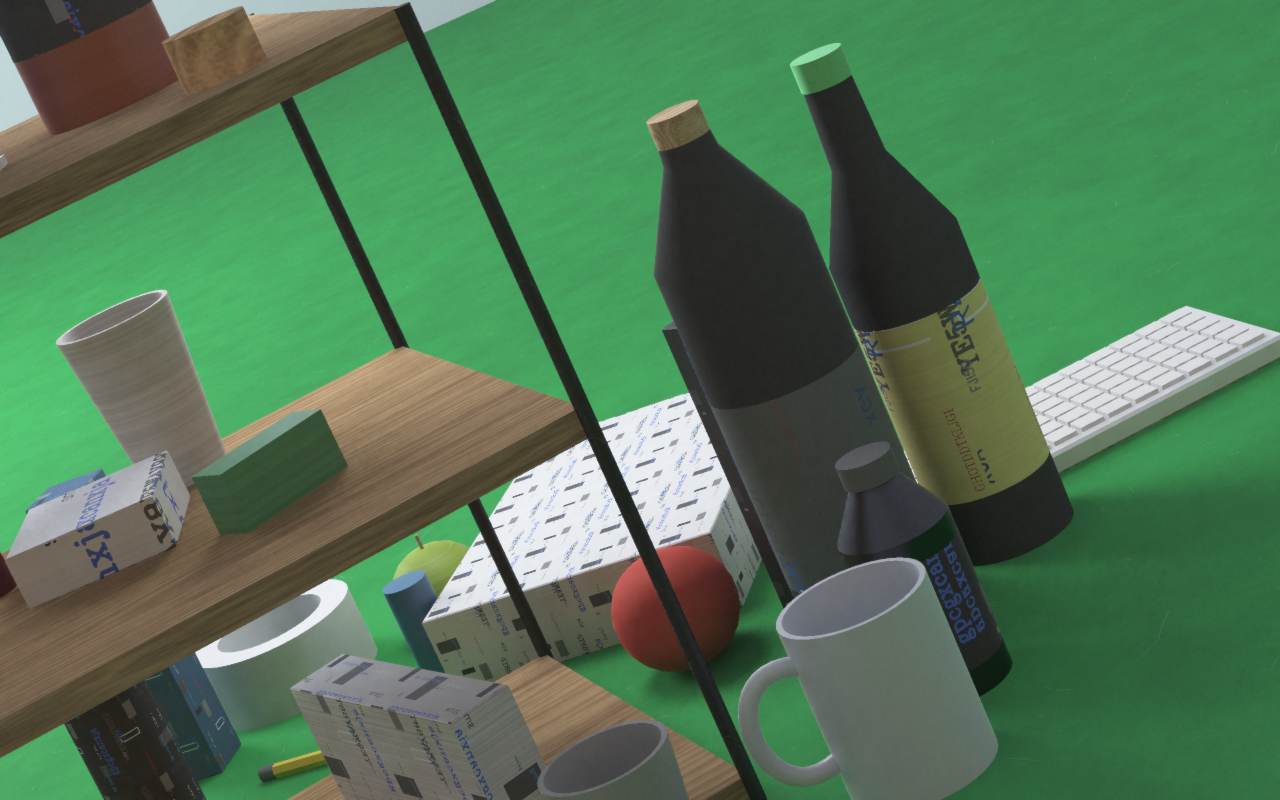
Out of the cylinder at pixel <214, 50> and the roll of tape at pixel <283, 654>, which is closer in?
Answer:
The cylinder
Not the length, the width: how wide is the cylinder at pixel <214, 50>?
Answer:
0.03 meters
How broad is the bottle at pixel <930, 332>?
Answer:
0.07 meters
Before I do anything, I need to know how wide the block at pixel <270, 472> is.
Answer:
0.04 meters
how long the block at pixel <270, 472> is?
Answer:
0.07 meters
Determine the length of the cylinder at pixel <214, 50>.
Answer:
0.04 meters
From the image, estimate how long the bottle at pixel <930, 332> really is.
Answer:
0.31 meters
